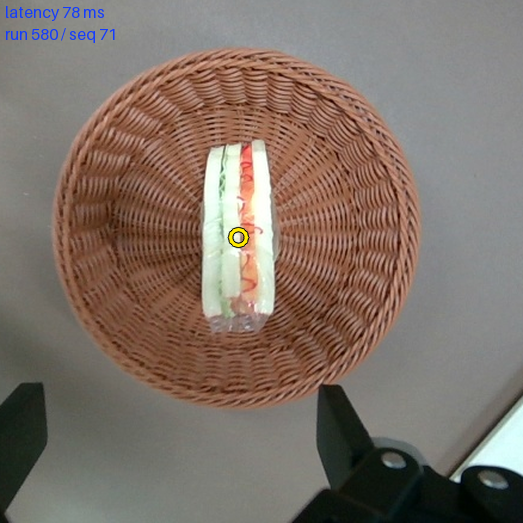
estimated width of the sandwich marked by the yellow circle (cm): 5
